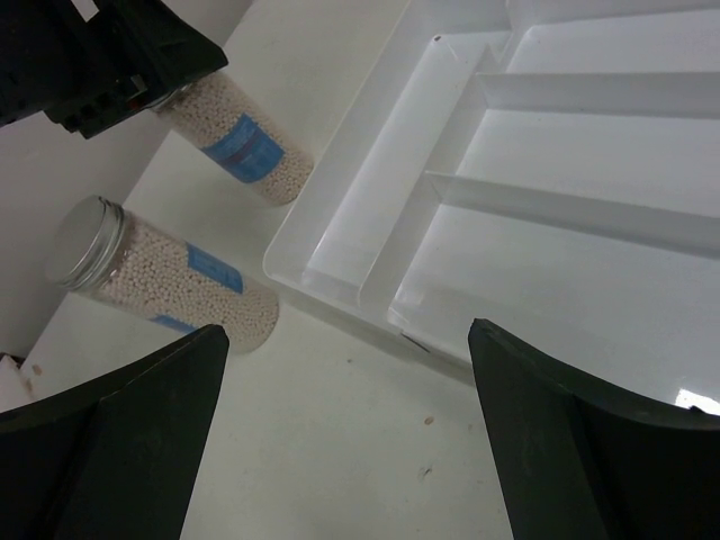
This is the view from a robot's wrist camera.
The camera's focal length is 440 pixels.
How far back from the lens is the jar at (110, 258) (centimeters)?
24.8
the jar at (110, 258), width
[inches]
2.1
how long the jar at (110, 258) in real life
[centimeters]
15.7
